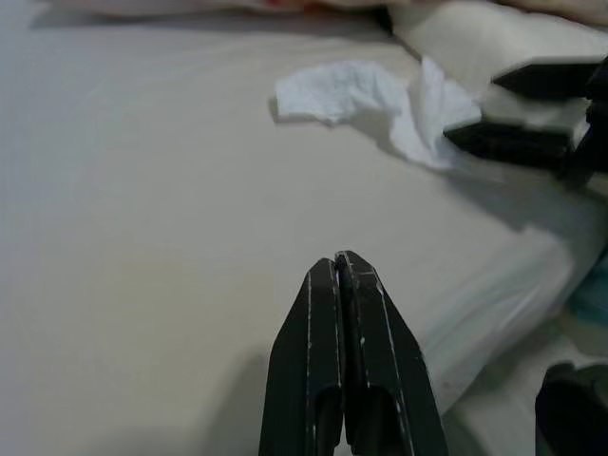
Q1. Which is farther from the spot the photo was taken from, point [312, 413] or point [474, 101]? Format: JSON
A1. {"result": "point [474, 101]"}

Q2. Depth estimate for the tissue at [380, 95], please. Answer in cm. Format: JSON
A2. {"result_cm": 28.2}

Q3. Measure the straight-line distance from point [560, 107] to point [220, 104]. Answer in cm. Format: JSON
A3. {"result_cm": 24.7}

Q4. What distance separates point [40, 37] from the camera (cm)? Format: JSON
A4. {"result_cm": 36.2}

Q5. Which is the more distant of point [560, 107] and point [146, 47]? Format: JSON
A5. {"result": "point [146, 47]"}

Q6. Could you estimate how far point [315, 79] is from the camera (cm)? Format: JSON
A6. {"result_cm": 28.8}

